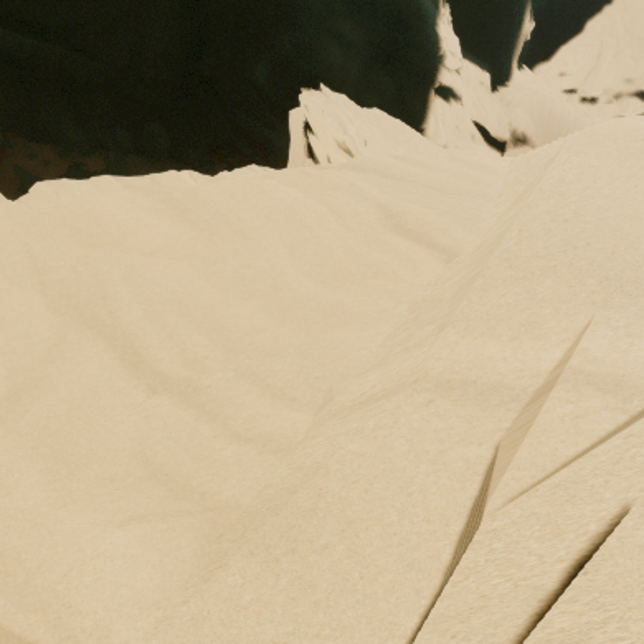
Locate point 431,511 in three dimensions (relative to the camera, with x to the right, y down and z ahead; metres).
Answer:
(0.42, 0.75, 2.10)

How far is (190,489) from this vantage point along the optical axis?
10.6 ft

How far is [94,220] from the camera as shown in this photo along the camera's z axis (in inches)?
276

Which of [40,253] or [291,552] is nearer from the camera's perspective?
[291,552]

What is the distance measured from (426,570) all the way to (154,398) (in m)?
2.85

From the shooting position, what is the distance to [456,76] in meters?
35.1

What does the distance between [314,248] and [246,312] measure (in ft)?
4.36

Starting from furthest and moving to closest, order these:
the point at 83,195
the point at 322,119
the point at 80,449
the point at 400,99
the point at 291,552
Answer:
the point at 400,99 → the point at 322,119 → the point at 83,195 → the point at 80,449 → the point at 291,552

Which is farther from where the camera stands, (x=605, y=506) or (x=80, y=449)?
(x=80, y=449)

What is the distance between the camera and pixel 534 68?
49.7m

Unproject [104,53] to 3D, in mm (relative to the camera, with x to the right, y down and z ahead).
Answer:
(-9250, -11314, 21992)

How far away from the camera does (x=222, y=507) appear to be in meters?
2.95

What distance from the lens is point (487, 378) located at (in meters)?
2.46

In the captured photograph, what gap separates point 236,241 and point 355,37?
25358 mm

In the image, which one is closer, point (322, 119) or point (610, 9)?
point (322, 119)

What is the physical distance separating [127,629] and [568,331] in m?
2.36

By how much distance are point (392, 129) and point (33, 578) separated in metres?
21.8

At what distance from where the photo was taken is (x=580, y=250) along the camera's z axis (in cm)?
278

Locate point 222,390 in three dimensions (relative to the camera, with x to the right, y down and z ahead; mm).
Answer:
(-772, 527, 3966)

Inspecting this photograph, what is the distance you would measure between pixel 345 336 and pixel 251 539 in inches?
89.7

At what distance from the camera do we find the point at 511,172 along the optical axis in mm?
3724

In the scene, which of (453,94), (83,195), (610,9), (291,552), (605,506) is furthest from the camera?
(610,9)

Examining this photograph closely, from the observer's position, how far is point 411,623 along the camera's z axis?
6.28 ft
